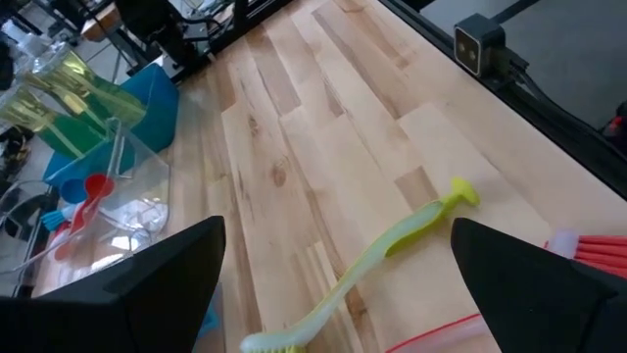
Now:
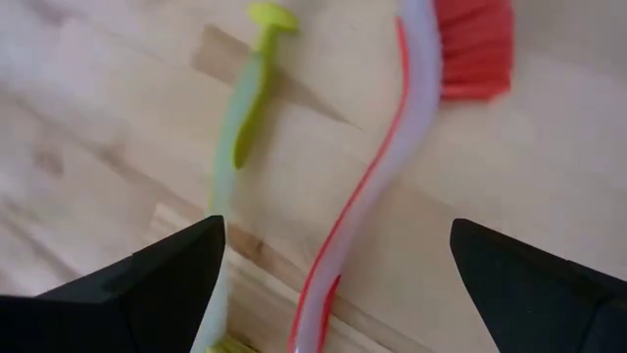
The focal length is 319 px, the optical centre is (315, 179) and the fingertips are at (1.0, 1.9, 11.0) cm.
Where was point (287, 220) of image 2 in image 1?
[392, 311]
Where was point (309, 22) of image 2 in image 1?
[485, 205]
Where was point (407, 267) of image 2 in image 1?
out of view
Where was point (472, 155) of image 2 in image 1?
out of view
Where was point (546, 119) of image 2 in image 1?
out of view
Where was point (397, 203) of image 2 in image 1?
out of view
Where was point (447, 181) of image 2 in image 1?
out of view
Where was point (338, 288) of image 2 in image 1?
out of view
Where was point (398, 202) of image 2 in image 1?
out of view
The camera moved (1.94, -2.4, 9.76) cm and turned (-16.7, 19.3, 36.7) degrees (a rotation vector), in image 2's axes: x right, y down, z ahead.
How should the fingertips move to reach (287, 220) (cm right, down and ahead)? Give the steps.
Same point in image 1: (392, 311)
Lens distortion: small
Corrected for the turn = (392, 311) rotated by (16.7, -19.3, -36.7) degrees = (317, 181)
Shift in y = 181 - 220 = -39 px
Pixels from centre = 181 - 179 = 2 px
Depth = (focal length * move down - pixels from centre * move ahead) / shift = (319 * (-2.4) - 2 * 9.76) / (-39) = (-765.6 - 19.52) / (-39) = -785.12 / (-39) = 20.1 cm
Right of the camera = (x - centre x) * depth / focal length = (287 - 315) * 20.1 / 319 = -1.8 cm
Down from the camera = (y - centre y) * depth / focal length = (220 - 179) * 20.1 / 319 = 2.6 cm
Offset = (right, down, depth) - fingertips = (-1.8, 2.6, 20.1) - (1.0, 1.9, 11.0) = (-2.8, 0.7, 9.1) cm
Between the fingers? no
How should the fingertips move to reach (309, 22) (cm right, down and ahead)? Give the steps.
Same point in image 1: (485, 205)
Lens distortion: small
Corrected for the turn = (485, 205) rotated by (16.7, -19.3, -36.7) degrees = (331, 48)
Shift in y = 48 - 22 = 26 px
Pixels from centre = 48 - 179 = -131 px
Depth = (focal length * move down - pixels from centre * move ahead) / shift = (319 * (-2.4) - (-131) * 9.76) / 26 = (-765.6 - (-1278.56)) / 26 = 512.96 / 26 = 19.7 cm
Right of the camera ≈ -0.4 cm
Down from the camera ≈ -9.8 cm
Offset = (right, down, depth) - fingertips = (-0.4, -9.8, 19.7) - (1.0, 1.9, 11.0) = (-1.4, -11.7, 8.7) cm
Between the fingers? no
